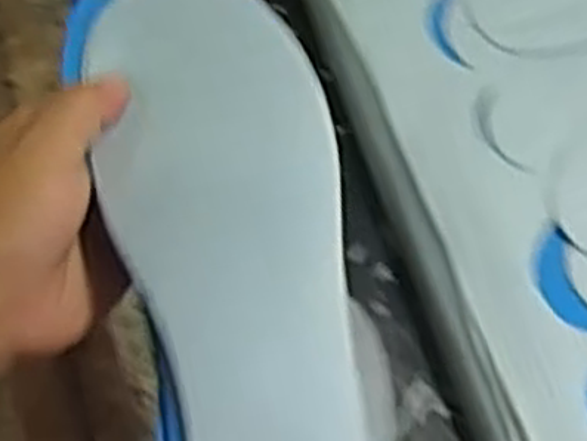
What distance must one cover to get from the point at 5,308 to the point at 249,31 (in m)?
0.141

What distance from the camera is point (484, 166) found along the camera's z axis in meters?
0.576

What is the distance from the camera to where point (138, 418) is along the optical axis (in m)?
0.529

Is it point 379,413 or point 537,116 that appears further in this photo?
point 537,116

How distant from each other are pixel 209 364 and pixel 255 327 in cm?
2.1

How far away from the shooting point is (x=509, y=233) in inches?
21.88

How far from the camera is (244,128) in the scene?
40.3cm

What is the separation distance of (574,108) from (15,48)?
1.049 feet

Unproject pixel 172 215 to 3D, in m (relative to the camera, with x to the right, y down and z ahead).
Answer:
(-0.045, -0.002, 0.398)

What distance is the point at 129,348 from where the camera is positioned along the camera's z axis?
549 mm

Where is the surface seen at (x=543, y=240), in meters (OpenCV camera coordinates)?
(0.127, 0.011, 0.553)

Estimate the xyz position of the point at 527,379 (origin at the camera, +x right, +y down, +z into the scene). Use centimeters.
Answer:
(11.6, 7.9, 53.1)

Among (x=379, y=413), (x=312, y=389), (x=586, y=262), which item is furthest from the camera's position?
(x=586, y=262)

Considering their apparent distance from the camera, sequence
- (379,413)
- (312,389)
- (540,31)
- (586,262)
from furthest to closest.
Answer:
1. (540,31)
2. (586,262)
3. (379,413)
4. (312,389)

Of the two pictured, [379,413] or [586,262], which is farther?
[586,262]

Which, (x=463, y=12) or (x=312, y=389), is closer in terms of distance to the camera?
(x=312, y=389)

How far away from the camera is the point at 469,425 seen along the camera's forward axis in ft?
1.793

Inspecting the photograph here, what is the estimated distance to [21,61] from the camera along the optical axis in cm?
62.8

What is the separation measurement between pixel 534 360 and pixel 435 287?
6.6 cm

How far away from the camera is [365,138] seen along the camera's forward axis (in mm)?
607

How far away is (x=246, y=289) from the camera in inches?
15.12

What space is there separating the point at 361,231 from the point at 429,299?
0.065m

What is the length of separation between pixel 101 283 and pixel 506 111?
0.266 meters
